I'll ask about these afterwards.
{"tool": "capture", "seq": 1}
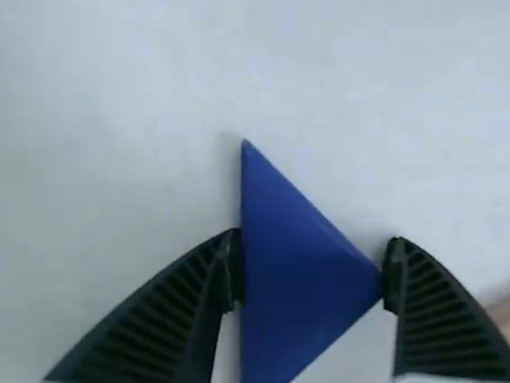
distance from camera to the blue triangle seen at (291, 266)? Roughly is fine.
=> around 0.12 m
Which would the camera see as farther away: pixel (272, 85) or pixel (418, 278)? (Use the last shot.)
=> pixel (272, 85)
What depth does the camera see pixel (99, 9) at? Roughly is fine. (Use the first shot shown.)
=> around 0.12 m
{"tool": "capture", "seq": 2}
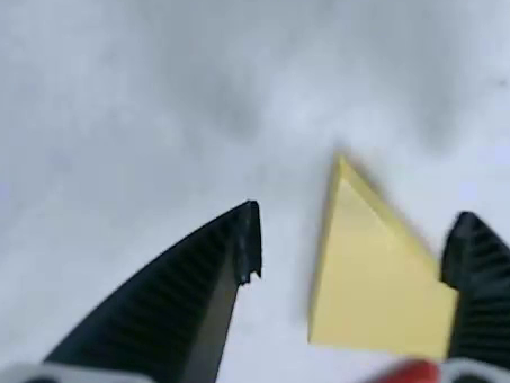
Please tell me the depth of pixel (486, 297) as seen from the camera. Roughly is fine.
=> around 0.10 m
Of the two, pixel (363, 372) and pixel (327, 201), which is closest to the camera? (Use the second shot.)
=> pixel (327, 201)
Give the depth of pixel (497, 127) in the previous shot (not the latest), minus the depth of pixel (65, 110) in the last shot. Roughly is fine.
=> -0.02 m
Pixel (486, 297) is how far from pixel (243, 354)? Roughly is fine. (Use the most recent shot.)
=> around 0.11 m
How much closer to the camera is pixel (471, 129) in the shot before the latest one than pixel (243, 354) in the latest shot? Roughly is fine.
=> 0.06 m
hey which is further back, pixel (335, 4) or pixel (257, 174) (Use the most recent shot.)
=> pixel (257, 174)
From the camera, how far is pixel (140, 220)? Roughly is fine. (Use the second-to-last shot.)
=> around 0.14 m
